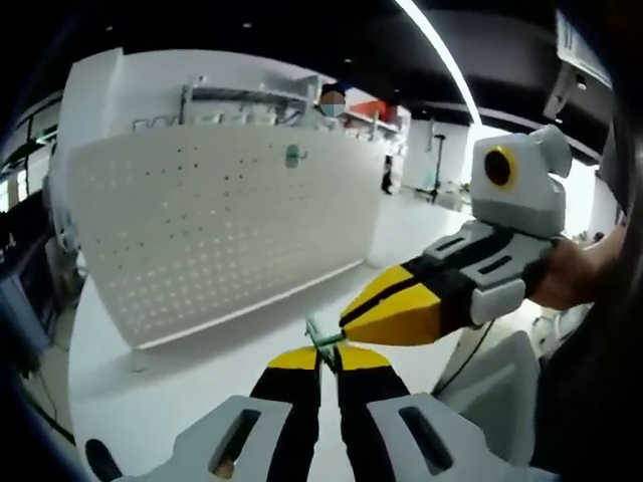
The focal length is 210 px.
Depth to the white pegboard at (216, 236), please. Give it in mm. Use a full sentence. From where the picture was taken, the white pegboard at (216, 236) is about 330 millimetres away.
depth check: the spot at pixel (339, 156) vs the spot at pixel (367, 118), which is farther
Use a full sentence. Of the spot at pixel (339, 156) and the spot at pixel (367, 118), the more remote from the camera is the spot at pixel (367, 118).
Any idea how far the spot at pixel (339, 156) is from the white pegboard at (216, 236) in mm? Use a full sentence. A straight line from the spot at pixel (339, 156) to the white pegboard at (216, 236) would be 312 millimetres long.
